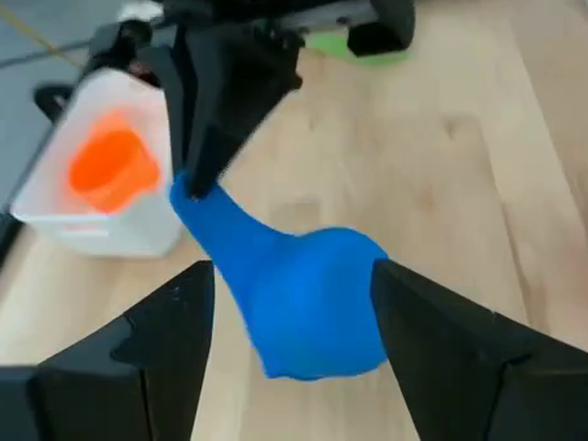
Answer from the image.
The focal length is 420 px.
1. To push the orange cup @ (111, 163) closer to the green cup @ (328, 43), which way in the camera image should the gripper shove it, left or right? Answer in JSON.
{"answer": "right"}
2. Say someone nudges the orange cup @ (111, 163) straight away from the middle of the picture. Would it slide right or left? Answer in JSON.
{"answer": "left"}
